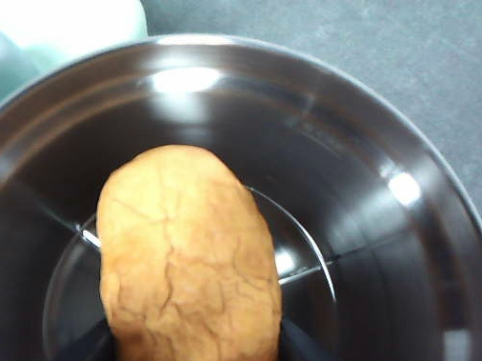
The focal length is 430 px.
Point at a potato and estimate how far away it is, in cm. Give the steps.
Position in the image: (191, 294)
Opposite edges: (104, 307), (281, 297)
Size in pixels = √((281 − 104)² + (307 − 297)²) = 177 px
Actual size ≈ 4.6 cm
Depth = focal length × actual size ÷ size in pixels = 430 × 4.6 ÷ 177 = 11.2 cm
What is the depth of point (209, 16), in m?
0.294
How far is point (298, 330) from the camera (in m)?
0.110
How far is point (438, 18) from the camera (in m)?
0.306
